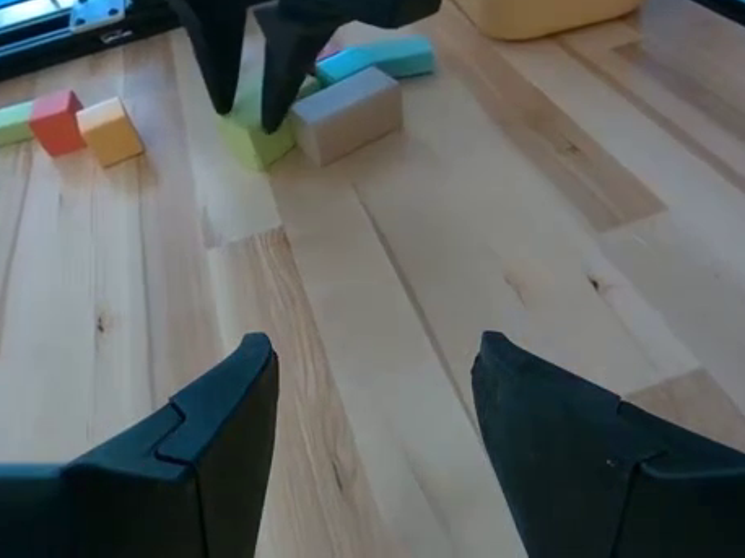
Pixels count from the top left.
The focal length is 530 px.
Give your best guess for how wide the beige block at pixel column 350, row 113 is.
I'd put it at 39 mm.
Give your best guess for how wide the red block at pixel column 54, row 124 is.
I'd put it at 30 mm.
What would a ruler say the beige block at pixel column 350, row 113 is, lengthwise?
Around 66 mm long.
